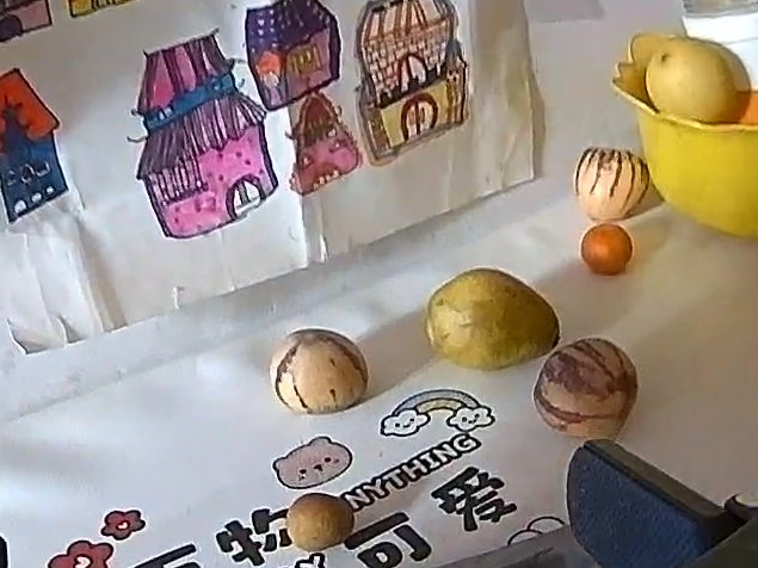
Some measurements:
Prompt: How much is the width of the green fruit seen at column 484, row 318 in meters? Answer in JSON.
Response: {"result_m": 0.072}

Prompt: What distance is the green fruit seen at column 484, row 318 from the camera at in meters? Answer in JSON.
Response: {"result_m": 0.458}

